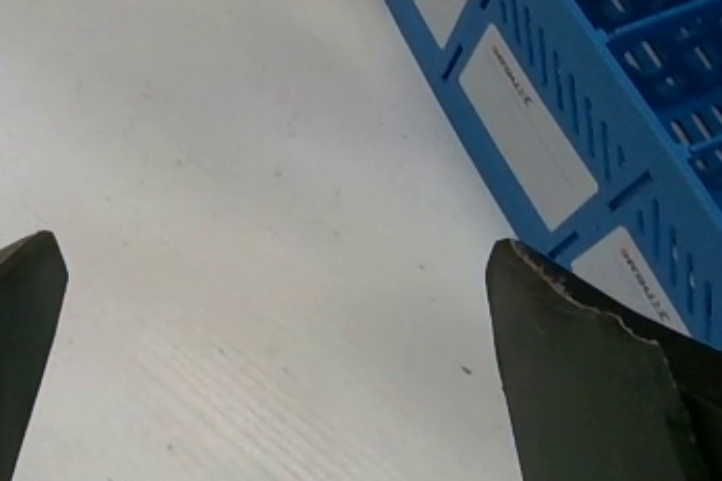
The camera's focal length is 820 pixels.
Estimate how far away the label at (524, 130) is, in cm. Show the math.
Physical size ≈ 8.6 cm
Endpoints: (473, 52), (576, 210)
Size in the image = √((576 − 473)² + (210 − 52)²) = 189 px
Distance = focal length × physical size ÷ size in the image = 820 × 8.6 ÷ 189 = 37.3 cm
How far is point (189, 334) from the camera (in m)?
0.36
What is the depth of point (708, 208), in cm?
27.4
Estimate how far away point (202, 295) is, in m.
0.37
